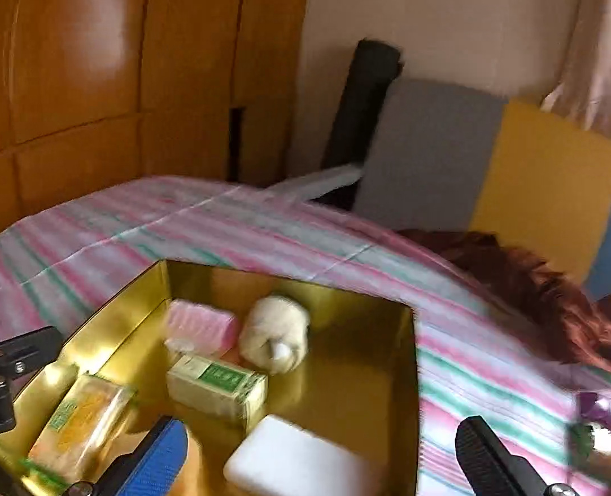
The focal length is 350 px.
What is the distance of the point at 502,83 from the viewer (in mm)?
993

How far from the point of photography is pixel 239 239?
532mm

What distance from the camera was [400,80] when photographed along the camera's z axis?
1.026 meters

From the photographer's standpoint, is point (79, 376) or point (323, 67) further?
point (323, 67)

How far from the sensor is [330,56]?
4.353 ft

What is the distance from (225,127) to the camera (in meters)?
1.207

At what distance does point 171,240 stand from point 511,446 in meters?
0.520

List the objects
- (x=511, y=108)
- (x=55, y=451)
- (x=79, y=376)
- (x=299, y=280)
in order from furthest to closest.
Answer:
1. (x=511, y=108)
2. (x=299, y=280)
3. (x=79, y=376)
4. (x=55, y=451)

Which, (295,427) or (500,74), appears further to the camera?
(500,74)

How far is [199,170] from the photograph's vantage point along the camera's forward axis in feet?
3.851

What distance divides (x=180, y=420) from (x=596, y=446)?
38.5 centimetres

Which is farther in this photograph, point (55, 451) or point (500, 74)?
point (500, 74)

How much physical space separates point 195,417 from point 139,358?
93 millimetres

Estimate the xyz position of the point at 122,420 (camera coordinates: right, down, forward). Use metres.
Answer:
(-0.151, 0.131, 0.227)

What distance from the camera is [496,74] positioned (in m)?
0.995

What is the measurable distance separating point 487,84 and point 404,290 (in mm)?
1026

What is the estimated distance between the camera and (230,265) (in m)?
0.461

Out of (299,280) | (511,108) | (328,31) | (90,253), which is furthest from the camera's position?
(328,31)

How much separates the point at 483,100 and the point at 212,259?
90.2 cm

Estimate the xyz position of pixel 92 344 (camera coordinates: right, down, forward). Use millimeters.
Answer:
(-194, 78, 264)

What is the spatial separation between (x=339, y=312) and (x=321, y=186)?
636 mm

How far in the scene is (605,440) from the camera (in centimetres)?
20.6

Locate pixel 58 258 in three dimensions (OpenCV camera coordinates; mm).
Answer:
(-394, -5, 456)
